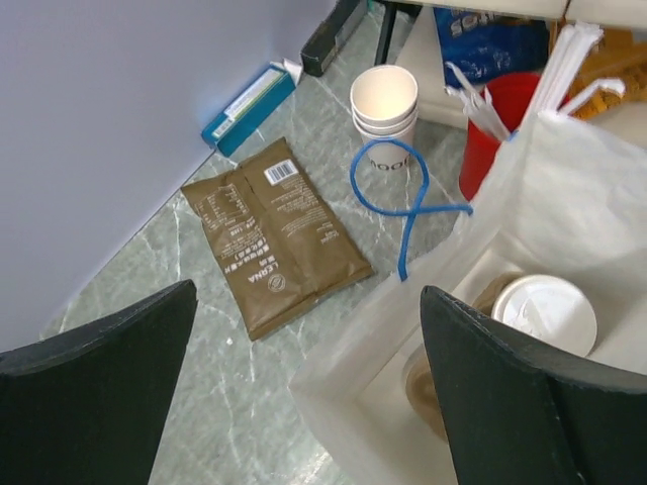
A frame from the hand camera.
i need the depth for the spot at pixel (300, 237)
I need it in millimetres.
About 576 millimetres.
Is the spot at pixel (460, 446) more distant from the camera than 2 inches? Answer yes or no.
Yes.
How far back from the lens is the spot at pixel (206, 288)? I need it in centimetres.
About 61.2 centimetres.
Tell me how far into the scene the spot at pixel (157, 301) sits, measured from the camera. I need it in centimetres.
About 11.8 centimetres.
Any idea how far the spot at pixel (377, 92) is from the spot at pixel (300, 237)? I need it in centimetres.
About 22.5 centimetres.
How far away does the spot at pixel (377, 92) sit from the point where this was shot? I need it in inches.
About 20.5 inches.
